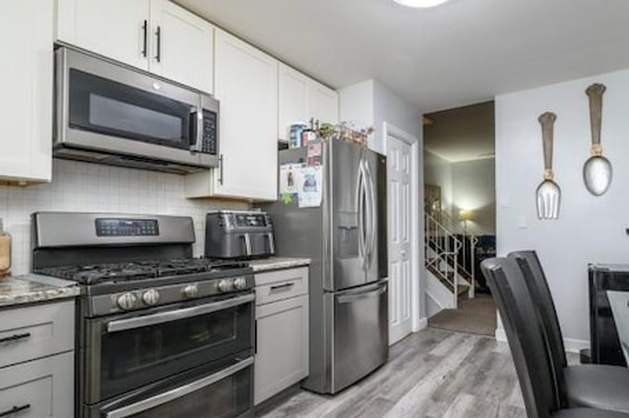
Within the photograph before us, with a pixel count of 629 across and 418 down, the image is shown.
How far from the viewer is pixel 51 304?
1368 mm

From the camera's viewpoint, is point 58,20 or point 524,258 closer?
point 524,258

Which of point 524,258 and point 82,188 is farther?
point 82,188

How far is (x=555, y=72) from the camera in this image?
2860mm

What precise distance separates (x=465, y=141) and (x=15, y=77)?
6.13 m

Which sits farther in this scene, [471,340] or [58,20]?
[471,340]

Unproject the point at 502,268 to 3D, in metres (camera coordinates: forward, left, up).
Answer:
(0.90, -0.53, -0.17)

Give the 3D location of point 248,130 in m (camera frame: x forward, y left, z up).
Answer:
(2.52, 0.43, 0.54)

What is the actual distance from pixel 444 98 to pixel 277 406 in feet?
10.7

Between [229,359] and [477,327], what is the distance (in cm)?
297

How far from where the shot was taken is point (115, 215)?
2.08 meters

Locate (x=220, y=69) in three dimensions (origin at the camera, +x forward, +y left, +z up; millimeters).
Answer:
(2402, 581, 892)

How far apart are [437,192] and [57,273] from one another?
23.6 feet

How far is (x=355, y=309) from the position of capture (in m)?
2.47

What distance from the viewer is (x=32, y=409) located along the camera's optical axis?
1.31 metres

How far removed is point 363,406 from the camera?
212 centimetres

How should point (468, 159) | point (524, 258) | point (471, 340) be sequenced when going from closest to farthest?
point (524, 258), point (471, 340), point (468, 159)

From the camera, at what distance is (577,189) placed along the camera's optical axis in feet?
9.65

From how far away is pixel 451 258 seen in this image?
602 centimetres

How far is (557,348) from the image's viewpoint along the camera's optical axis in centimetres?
136

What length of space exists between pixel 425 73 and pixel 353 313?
7.06ft

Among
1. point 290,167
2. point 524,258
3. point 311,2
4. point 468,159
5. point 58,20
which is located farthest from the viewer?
point 468,159

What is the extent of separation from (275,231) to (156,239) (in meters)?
0.80
